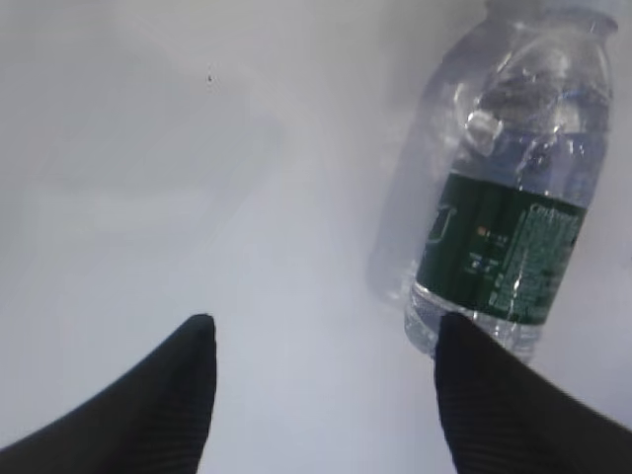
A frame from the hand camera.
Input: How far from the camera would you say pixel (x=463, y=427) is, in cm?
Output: 10.2 cm
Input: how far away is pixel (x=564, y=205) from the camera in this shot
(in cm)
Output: 19.3 cm
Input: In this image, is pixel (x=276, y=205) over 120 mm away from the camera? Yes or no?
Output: yes
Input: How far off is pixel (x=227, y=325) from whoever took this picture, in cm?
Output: 27.9 cm
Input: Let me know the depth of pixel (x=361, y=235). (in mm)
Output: 261 mm
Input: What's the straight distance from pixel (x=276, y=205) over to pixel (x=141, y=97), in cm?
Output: 9.5 cm
